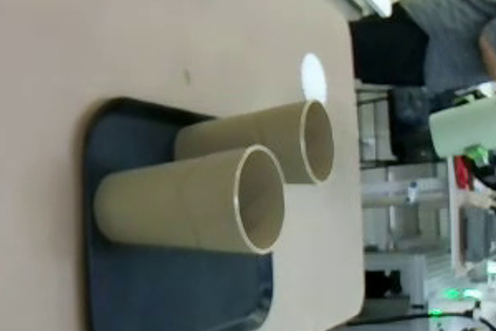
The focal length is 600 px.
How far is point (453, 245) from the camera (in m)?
2.285
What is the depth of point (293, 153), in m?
0.579
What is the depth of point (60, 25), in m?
0.497
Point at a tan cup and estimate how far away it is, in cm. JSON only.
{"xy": [215, 202], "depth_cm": 45.7}
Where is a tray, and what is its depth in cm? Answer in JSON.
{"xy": [161, 305], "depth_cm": 61.1}
